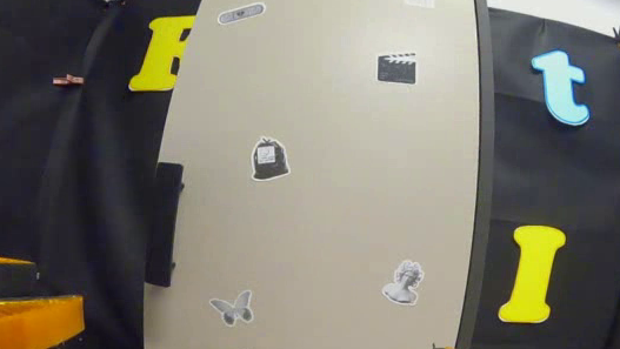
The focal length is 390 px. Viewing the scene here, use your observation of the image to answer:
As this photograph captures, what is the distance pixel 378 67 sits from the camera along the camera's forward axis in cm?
42.3

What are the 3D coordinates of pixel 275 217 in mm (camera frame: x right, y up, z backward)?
(-38, -55, -414)

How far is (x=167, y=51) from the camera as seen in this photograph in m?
1.092

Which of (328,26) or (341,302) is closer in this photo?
(341,302)

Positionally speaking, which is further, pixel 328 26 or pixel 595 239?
pixel 595 239

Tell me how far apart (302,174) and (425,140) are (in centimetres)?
14.1

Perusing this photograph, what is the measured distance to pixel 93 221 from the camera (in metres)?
0.934

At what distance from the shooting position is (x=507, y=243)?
0.858 m

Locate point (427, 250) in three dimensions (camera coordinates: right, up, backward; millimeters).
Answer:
(120, -88, -364)

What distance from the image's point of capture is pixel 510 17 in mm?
985

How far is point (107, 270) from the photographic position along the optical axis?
2.965ft

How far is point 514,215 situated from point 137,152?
103.6 centimetres

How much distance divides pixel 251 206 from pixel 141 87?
84.0 centimetres

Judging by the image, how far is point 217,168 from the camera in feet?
1.453

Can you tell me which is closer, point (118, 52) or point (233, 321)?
point (233, 321)

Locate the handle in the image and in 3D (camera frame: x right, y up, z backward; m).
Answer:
[164,225], at (-0.175, -0.067, -0.424)

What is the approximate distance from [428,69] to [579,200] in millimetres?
768

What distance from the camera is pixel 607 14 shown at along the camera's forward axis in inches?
39.38
